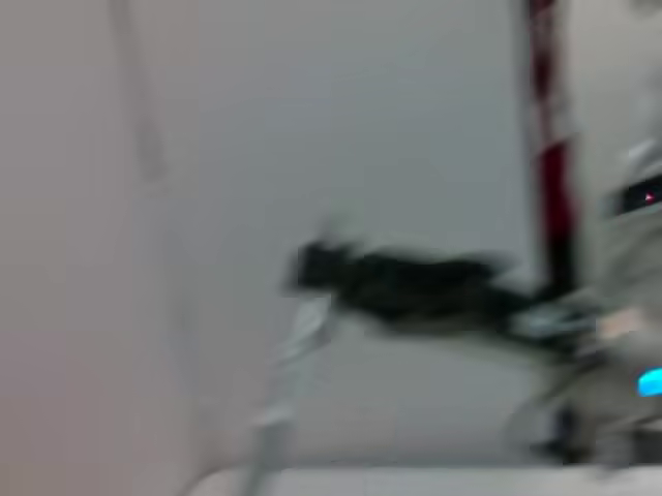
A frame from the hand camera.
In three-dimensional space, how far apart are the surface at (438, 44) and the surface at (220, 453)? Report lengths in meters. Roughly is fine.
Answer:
0.52
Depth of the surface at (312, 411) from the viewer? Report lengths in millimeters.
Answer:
732
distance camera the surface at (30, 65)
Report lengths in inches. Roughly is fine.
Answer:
22
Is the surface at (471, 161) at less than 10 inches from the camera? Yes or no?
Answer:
no
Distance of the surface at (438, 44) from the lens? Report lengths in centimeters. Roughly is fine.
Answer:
61
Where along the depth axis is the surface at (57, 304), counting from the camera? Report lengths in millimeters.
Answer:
547
